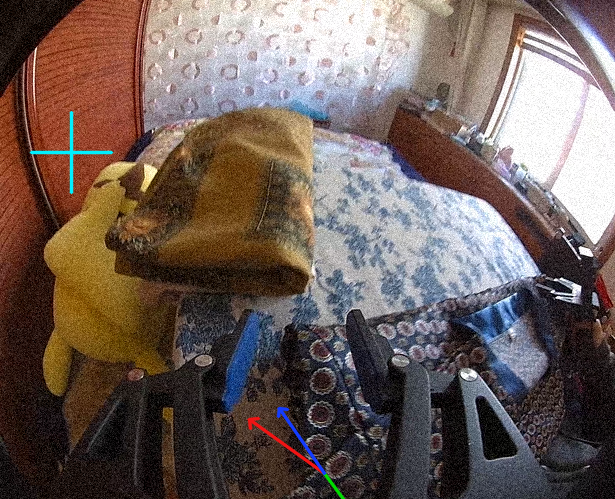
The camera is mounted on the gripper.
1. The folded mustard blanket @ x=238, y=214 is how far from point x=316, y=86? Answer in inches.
About 78.4 inches.
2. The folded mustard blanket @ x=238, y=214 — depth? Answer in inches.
About 6.5 inches.
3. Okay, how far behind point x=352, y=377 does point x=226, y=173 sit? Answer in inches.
About 2.8 inches.
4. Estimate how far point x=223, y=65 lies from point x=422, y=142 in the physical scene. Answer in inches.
About 67.6 inches.
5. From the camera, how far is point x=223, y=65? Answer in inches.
About 50.5 inches.
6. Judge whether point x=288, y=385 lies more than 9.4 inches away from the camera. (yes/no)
No.
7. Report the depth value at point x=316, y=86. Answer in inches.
About 62.2 inches.
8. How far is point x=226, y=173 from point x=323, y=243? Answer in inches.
About 4.5 inches.
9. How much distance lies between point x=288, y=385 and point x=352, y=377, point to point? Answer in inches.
About 1.8 inches.
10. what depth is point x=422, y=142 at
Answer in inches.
About 64.2 inches.
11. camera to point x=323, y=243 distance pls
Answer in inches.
About 9.3 inches.
